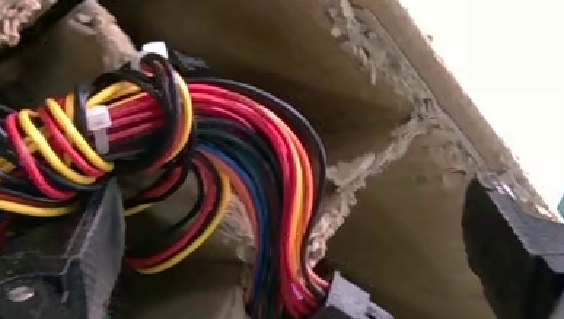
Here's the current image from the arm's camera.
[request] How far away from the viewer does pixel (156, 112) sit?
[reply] approx. 14.3 centimeters
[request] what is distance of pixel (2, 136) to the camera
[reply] approx. 13.0 centimeters
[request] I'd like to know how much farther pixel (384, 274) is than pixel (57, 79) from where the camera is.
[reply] approx. 13.5 centimeters
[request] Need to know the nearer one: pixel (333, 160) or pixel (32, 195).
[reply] pixel (32, 195)
